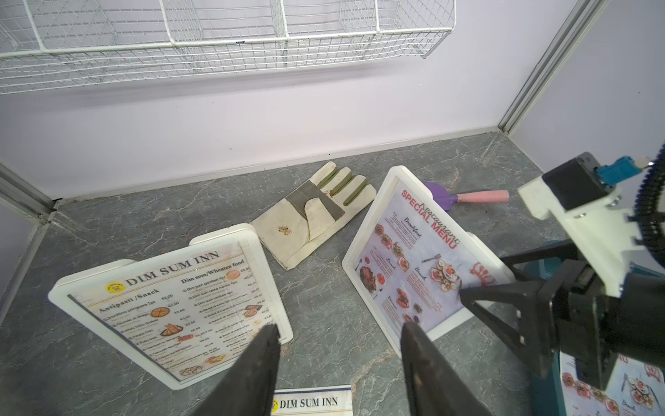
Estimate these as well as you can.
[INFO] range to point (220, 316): 27 centimeters
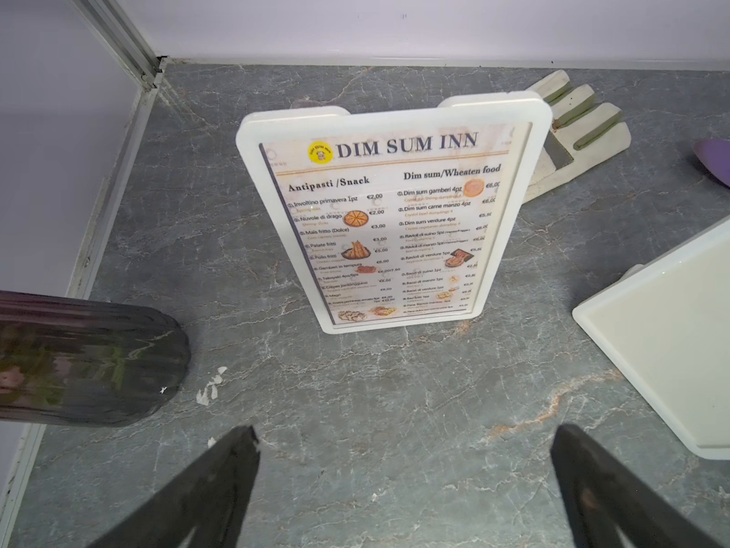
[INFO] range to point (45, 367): 25 centimeters
